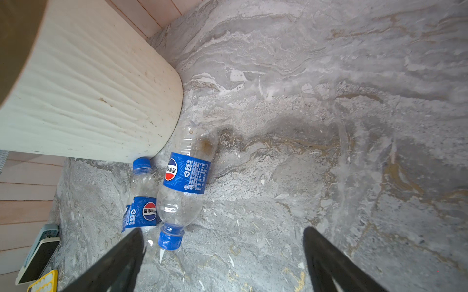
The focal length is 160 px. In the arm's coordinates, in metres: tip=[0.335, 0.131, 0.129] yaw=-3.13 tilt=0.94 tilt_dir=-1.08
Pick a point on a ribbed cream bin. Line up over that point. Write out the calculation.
Ribbed cream bin: at (93, 100)
Where the gripper would land: (273, 219)
Error right in the image: about -0.167 m
Error up in the image: about 0.128 m
Image right, in the arm's axes = (cos(yaw), sin(yaw)) = (cos(-3.13), sin(-3.13)) = (-1.000, -0.012)
Image up, in the arm's axes = (-sin(yaw), cos(yaw)) = (0.012, -1.000)
Move = error right * image right + error up * image up = -0.167 * (-1.000, -0.012) + 0.128 * (0.012, -1.000) = (0.169, -0.126) m
Goal = tip + move = (0.335, 0.131) + (0.169, -0.126) = (0.504, 0.005) m
Length of the move = sqrt(0.169^2 + (-0.126)^2) = 0.211 m
Lined up to begin with (within 0.02 m)? 0.211 >= 0.02, so no
